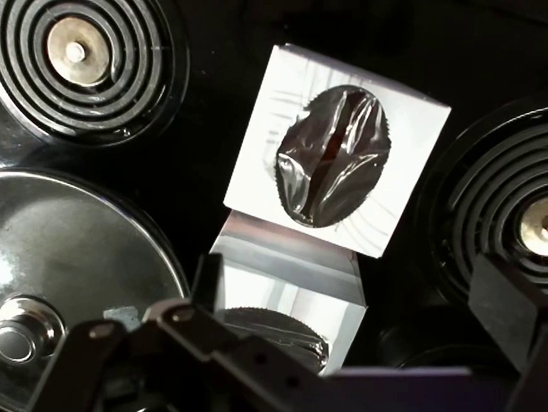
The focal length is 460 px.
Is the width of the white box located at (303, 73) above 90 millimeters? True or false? true
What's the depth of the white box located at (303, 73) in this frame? 268 millimeters
